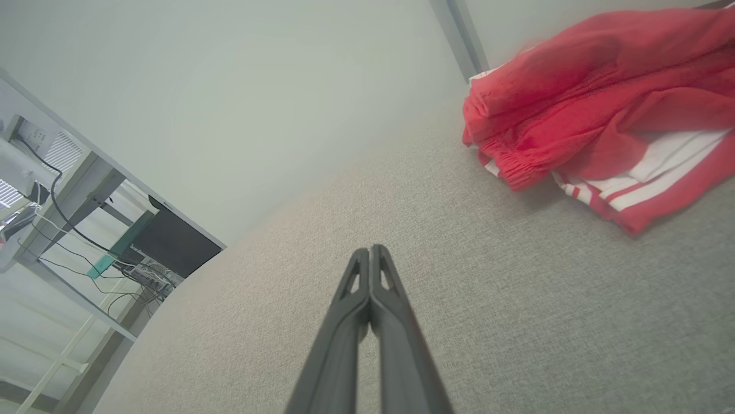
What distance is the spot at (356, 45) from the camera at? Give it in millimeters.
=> 676
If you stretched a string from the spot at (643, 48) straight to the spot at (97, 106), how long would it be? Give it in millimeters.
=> 1092
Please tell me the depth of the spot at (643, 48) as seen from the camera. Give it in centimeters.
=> 14.5
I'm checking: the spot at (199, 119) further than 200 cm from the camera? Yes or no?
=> No
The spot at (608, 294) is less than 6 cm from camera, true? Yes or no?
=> No
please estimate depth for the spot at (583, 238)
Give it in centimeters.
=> 17.9
